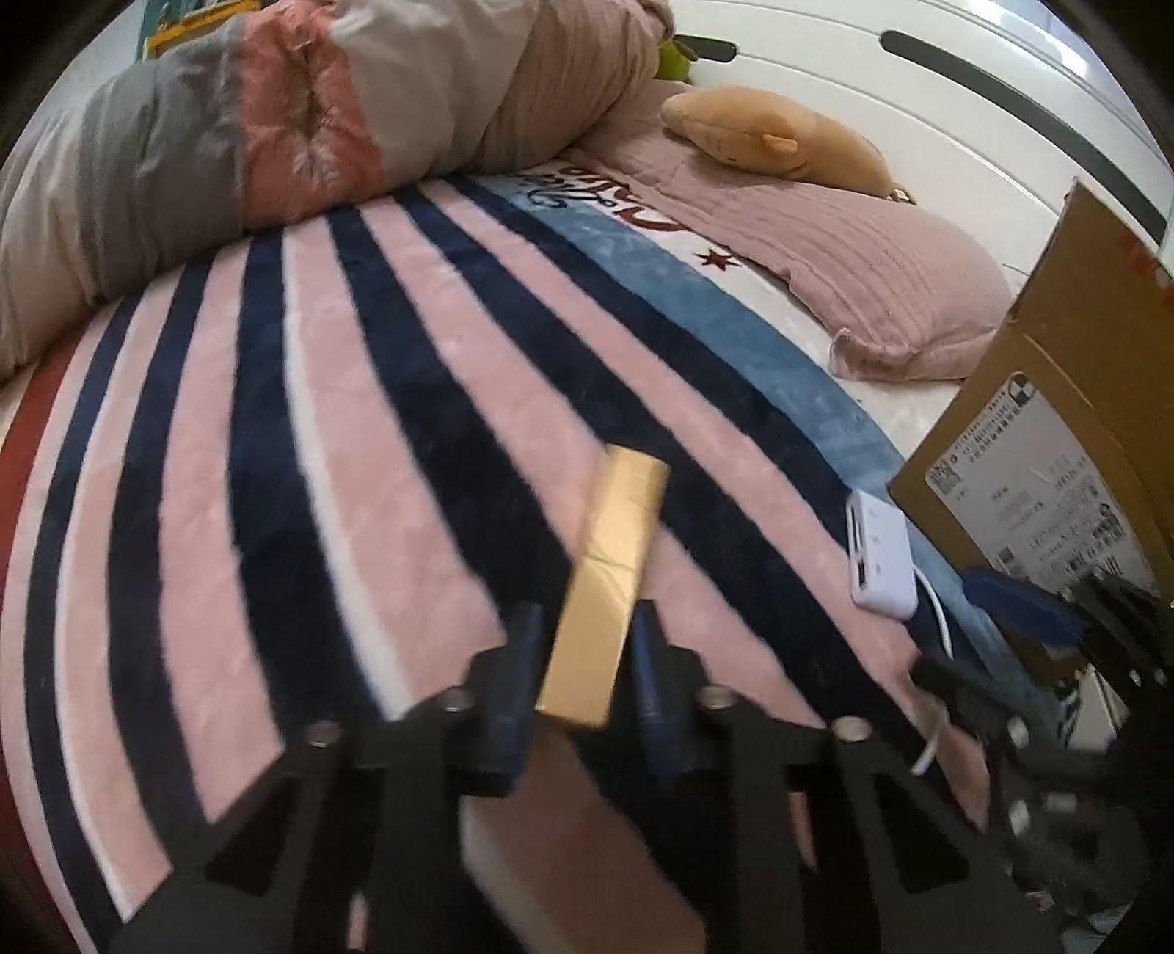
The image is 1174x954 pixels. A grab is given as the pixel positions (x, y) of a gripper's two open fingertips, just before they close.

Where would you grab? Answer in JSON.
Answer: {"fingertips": [[831, 539], [917, 572]]}

